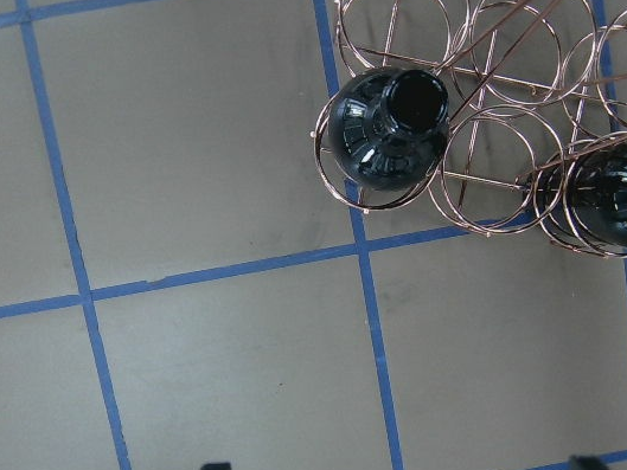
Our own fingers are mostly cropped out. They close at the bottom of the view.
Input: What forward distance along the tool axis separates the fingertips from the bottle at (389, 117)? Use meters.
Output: 0.078 m
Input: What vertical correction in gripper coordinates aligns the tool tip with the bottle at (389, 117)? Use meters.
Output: up by 0.112 m
